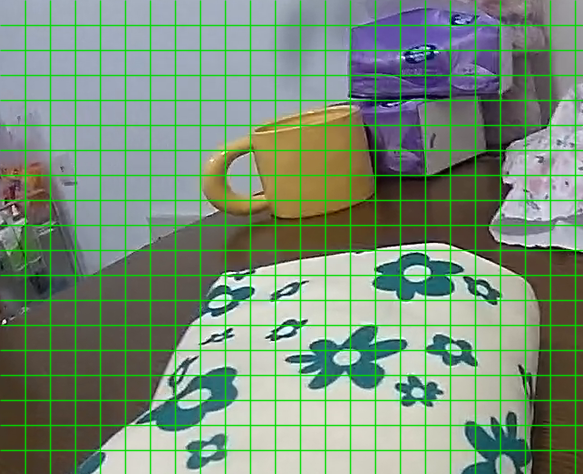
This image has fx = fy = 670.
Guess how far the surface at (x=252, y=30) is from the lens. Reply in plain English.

Around 42.3 in.

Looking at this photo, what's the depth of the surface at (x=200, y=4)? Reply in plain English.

45.0 in or so.

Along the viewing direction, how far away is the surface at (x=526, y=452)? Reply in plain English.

Looks like 7.0 in.

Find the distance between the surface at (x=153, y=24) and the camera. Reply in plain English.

That's 49.8 in.

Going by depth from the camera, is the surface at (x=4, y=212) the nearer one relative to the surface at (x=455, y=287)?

No.

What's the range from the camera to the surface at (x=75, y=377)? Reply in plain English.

15.1 in.

